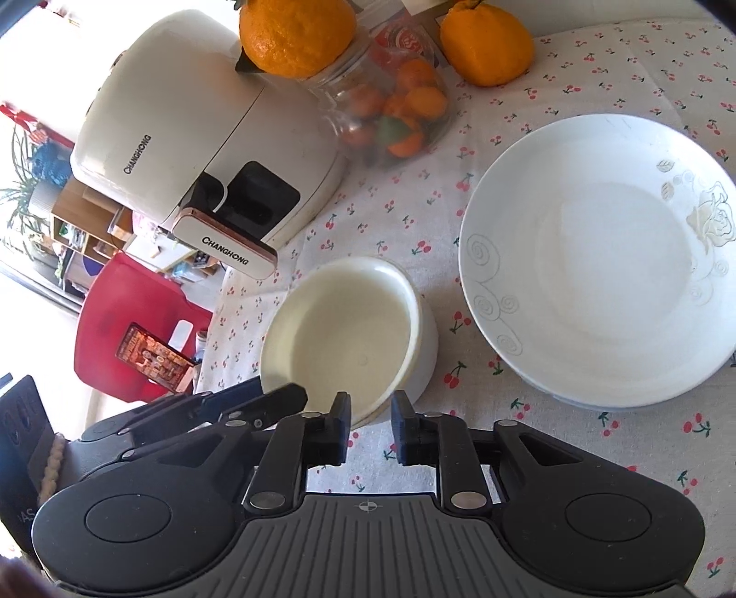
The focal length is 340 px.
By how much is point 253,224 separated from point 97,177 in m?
0.194

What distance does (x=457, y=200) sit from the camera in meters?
0.258

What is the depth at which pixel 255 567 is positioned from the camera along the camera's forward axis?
0.039 m

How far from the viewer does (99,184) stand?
0.885 ft

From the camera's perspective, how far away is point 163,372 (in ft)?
1.618

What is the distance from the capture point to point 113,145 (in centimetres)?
23.0

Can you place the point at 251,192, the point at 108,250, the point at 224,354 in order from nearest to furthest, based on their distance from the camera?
the point at 251,192 → the point at 224,354 → the point at 108,250

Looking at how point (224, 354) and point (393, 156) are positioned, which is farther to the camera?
point (224, 354)

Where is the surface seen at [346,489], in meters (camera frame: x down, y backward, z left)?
(0.125, -0.230, 0.017)

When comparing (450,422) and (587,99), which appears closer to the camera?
(450,422)

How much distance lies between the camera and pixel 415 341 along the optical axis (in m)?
0.157

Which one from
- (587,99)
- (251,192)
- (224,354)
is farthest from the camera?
(224,354)

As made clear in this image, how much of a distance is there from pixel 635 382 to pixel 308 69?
30.7 centimetres

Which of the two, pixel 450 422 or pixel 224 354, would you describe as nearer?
pixel 450 422

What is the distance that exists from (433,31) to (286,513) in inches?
19.01

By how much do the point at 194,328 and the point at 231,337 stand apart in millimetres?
208

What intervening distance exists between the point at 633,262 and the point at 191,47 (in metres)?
0.402

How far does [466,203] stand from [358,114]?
13.5 centimetres

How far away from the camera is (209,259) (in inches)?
43.04

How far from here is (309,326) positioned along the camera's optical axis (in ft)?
0.712

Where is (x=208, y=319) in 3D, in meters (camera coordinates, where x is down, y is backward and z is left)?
(0.004, -0.567, 0.288)

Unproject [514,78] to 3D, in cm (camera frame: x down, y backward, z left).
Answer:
(-24.4, -26.6, -14.8)

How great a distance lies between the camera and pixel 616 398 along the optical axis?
11.6 cm
